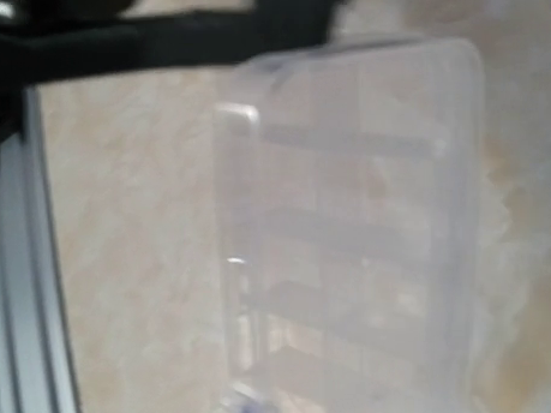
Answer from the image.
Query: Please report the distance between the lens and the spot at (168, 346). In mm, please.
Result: 291mm
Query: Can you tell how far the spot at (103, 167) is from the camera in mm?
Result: 355mm
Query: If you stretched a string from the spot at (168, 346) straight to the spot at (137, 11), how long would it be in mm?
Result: 225mm
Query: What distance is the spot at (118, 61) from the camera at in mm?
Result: 115mm
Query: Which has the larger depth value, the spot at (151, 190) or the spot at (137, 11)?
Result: the spot at (137, 11)
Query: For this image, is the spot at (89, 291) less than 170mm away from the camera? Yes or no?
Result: no
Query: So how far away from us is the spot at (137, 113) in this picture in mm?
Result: 357mm
